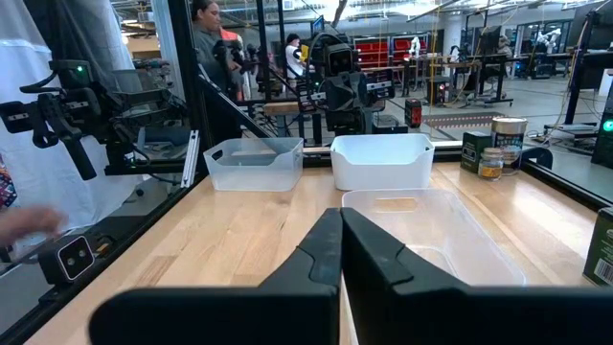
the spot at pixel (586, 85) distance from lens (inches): 132
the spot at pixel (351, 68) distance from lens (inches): 23
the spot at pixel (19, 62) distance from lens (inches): 85
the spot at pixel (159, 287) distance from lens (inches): 15
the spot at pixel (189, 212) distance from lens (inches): 23
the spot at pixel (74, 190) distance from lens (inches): 99
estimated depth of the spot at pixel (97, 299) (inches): 14
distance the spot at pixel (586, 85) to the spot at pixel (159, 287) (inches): 177
